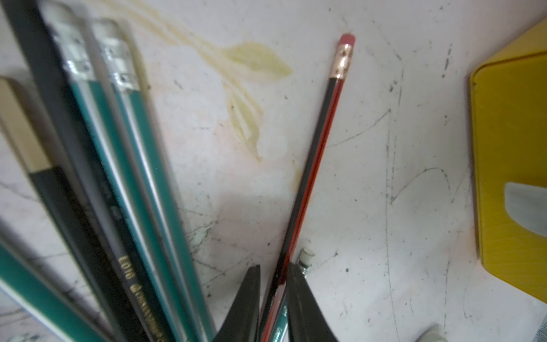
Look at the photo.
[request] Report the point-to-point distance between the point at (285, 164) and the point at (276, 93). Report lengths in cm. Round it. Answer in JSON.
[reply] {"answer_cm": 3}
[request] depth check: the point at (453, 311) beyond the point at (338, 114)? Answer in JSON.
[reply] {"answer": true}
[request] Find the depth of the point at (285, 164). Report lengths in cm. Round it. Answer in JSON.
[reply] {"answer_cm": 9}
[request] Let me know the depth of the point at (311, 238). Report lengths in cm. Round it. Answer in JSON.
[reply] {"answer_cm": 11}
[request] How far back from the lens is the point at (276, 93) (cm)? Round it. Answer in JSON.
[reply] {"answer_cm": 9}
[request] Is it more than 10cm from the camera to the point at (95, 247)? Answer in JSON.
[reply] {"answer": false}
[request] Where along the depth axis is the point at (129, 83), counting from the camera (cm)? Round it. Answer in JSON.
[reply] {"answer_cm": 6}
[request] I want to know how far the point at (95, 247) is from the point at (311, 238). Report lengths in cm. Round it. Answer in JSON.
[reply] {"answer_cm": 9}
